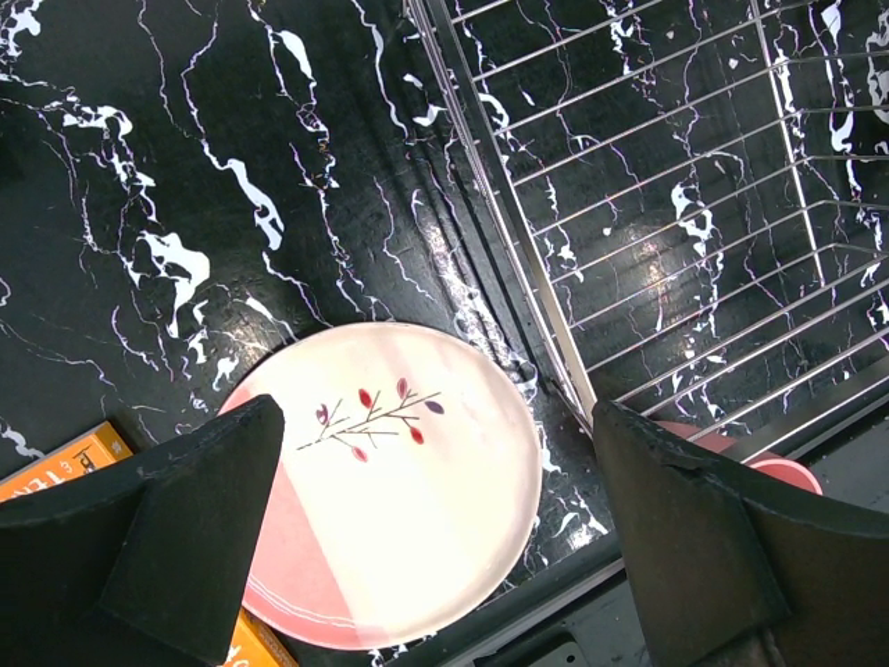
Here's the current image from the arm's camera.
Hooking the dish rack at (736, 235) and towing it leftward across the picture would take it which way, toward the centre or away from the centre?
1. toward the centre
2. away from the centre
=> 1. toward the centre
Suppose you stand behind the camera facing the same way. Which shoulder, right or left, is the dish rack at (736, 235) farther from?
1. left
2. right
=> 1. left
